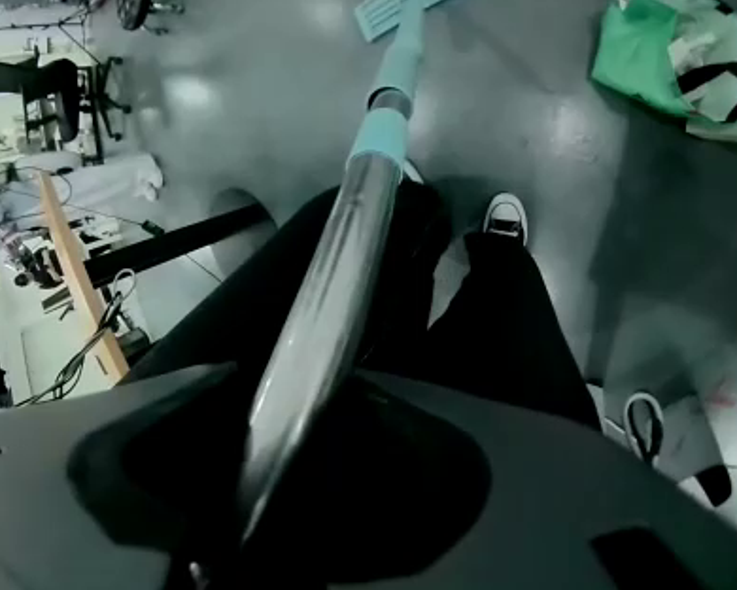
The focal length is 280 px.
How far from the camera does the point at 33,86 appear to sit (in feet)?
1.974

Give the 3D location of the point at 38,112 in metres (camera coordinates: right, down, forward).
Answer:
(-2.685, -1.387, 1.000)

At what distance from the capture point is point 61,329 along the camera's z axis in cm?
379.9

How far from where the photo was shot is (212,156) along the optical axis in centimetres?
104.8

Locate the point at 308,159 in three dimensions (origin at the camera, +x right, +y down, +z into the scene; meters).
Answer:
(-0.182, -0.442, 0.855)

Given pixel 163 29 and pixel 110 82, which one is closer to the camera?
pixel 163 29

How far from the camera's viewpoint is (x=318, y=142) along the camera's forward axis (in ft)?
2.660

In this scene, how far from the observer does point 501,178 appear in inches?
25.99

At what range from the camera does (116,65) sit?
101.1cm

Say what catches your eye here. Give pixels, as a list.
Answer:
- silvery pole (339, 246)

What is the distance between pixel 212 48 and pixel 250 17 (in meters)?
0.257

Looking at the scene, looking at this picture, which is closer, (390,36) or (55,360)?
(390,36)

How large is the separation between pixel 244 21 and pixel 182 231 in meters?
0.829

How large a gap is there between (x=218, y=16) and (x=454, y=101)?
3.256 feet

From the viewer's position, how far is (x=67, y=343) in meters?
3.844

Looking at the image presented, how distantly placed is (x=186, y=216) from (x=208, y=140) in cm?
56.7

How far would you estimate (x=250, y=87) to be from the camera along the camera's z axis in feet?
2.610

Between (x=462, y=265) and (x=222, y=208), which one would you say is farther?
(x=222, y=208)
